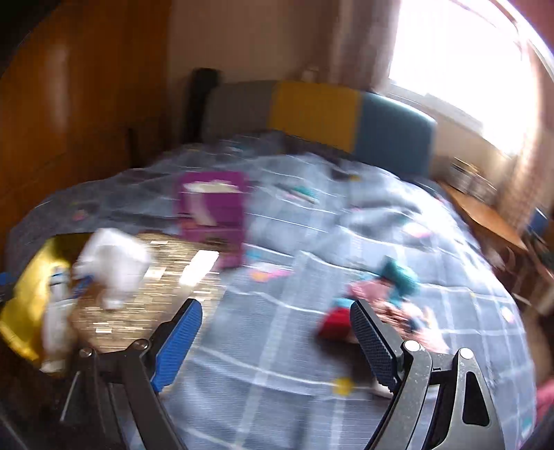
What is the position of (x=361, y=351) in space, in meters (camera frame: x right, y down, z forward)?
(0.119, 0.152, 0.250)

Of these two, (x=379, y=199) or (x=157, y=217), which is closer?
(x=157, y=217)

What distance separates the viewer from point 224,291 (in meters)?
0.310

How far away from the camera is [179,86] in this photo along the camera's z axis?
1.073 m

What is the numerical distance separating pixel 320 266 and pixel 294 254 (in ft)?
0.170

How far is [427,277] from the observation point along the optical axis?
35.9 cm

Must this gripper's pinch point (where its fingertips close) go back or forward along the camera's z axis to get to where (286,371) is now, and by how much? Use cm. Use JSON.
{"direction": "forward", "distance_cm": 9.7}

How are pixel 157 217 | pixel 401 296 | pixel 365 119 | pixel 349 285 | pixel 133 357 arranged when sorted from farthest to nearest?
pixel 365 119 → pixel 157 217 → pixel 349 285 → pixel 401 296 → pixel 133 357

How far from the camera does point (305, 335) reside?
26.9 cm

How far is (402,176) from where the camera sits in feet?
2.577

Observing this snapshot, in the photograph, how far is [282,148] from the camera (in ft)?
2.834

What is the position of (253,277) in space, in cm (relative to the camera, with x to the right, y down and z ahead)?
(-3.5, 5.8, 34.0)

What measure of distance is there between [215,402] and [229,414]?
21 mm

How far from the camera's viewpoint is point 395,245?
427 mm

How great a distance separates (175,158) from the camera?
0.686 m

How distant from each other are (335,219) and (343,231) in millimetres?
64

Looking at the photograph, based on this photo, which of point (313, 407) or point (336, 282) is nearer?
point (313, 407)

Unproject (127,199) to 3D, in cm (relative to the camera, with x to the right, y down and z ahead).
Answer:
(-42.2, -12.1, 49.5)

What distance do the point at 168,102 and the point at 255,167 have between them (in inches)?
47.00

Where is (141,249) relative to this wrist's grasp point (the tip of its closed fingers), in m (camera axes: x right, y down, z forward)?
(-0.140, -0.028, 0.060)

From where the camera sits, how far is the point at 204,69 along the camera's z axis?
0.881 m

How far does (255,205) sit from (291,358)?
14.31 inches

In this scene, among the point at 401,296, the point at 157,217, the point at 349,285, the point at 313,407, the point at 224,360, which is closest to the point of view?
the point at 313,407

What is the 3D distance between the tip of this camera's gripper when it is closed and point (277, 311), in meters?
0.177

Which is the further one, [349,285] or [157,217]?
[157,217]

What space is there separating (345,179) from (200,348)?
657 mm

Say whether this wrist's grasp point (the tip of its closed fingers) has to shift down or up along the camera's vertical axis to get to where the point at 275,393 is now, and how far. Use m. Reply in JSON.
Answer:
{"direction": "down", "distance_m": 0.139}
